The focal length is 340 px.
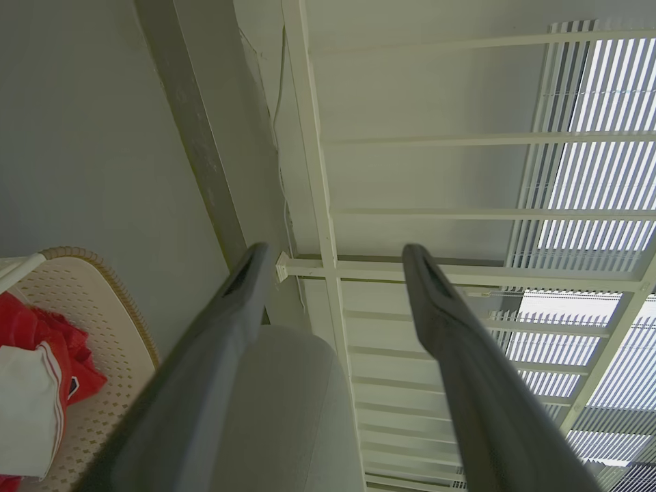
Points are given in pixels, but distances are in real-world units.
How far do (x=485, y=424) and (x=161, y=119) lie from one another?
706 mm

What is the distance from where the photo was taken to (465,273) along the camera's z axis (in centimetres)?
92.6

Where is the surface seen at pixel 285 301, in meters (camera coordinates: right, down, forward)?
(-0.138, 0.181, 1.091)

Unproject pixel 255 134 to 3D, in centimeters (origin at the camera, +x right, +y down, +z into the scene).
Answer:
(-18.6, -28.6, 83.6)

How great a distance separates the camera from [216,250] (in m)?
0.812

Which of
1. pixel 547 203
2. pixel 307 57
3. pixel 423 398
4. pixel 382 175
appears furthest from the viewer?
pixel 423 398

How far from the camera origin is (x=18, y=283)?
0.363m

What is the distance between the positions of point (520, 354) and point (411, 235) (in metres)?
0.536

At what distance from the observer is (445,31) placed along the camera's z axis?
77.9 centimetres

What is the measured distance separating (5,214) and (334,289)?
30.93 inches

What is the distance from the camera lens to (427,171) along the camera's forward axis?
3.306 ft

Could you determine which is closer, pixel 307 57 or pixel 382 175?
pixel 307 57

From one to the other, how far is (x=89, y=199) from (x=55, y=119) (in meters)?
0.114

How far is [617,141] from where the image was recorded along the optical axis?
711 millimetres

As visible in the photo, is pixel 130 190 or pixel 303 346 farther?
pixel 303 346

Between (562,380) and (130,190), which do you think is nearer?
(130,190)

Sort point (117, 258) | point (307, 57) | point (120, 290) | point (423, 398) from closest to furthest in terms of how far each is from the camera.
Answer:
point (120, 290), point (117, 258), point (307, 57), point (423, 398)

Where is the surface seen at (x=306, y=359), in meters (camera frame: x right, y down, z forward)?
(-0.044, 0.229, 0.678)

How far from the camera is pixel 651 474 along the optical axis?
1.511 m

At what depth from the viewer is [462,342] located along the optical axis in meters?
0.071

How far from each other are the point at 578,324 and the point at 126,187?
1260 mm

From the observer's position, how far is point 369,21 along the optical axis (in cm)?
79.4

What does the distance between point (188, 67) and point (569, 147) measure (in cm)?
82.7
